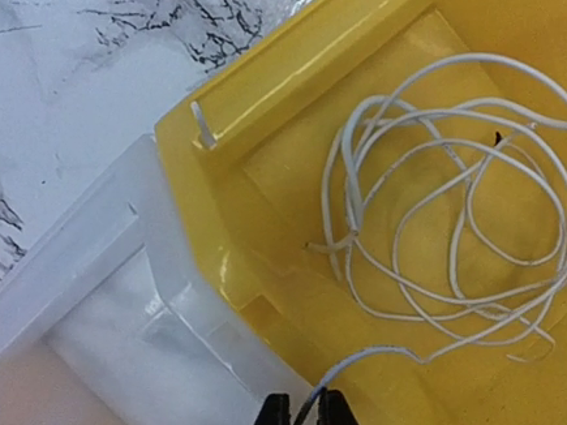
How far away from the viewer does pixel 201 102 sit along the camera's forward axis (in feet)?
0.428

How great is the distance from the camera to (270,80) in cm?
12.6

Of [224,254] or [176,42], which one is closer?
[224,254]

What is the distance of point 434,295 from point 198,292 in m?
0.107

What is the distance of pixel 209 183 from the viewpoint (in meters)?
0.113

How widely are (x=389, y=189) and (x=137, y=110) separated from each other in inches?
3.99

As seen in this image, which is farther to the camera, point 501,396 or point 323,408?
point 501,396

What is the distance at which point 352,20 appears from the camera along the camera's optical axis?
0.119 meters

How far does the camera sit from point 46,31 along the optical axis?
16.1 cm

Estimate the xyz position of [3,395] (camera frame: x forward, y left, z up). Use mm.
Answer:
(141, 108, -72)

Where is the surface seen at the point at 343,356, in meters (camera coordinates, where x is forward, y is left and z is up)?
(0.106, -0.014, -0.035)

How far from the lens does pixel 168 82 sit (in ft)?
0.536

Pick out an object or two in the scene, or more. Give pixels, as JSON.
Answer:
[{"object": "clear plastic bin", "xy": [64, 292]}, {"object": "thin white cable", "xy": [468, 207]}]

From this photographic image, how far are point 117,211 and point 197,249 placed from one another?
0.043 metres

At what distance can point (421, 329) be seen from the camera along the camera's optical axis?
0.172 m

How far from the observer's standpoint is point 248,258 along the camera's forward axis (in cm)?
9.9

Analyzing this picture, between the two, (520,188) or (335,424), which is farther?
(520,188)

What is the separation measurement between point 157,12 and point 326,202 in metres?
0.099
